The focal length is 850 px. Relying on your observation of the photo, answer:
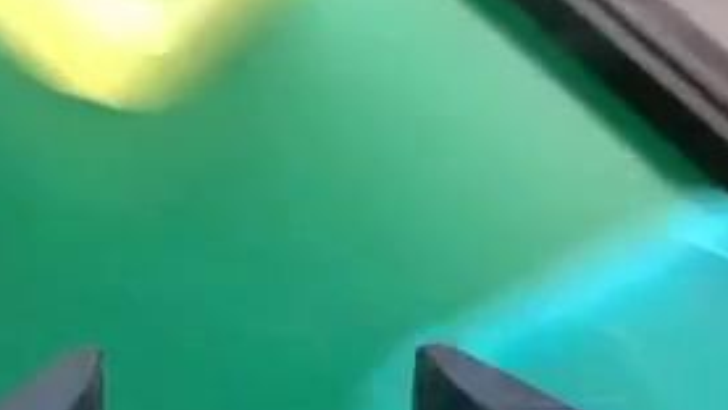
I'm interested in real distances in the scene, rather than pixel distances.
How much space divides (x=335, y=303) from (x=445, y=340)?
36 mm

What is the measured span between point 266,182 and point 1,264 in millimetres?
89

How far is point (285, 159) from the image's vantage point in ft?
0.941

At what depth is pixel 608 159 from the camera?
0.329 metres

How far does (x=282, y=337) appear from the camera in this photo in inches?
10.13

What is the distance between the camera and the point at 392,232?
287 mm

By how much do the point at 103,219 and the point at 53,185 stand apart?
0.063ft

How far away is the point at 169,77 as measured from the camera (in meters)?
0.267

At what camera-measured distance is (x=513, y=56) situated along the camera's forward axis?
33.9 centimetres

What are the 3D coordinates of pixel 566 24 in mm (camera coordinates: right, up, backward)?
(74, 68, -348)

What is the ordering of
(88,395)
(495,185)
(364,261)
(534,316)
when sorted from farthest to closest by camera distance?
(495,185) > (364,261) > (534,316) > (88,395)

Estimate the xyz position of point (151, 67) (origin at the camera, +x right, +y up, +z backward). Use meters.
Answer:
(-0.062, 0.040, -0.244)

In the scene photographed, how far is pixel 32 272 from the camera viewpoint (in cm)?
24.1

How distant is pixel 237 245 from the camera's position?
0.267 m

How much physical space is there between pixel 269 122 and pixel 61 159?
7.1cm

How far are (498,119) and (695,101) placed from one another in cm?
7.4

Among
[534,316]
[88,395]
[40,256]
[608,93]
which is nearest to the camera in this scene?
[88,395]

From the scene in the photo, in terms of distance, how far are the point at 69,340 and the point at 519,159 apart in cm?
16.9

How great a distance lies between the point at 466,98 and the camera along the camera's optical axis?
0.323 metres

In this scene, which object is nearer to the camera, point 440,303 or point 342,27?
point 440,303

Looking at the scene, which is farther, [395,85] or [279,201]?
[395,85]

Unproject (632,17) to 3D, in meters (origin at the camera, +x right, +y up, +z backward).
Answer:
(0.097, 0.070, -0.347)

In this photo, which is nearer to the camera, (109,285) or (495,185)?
(109,285)
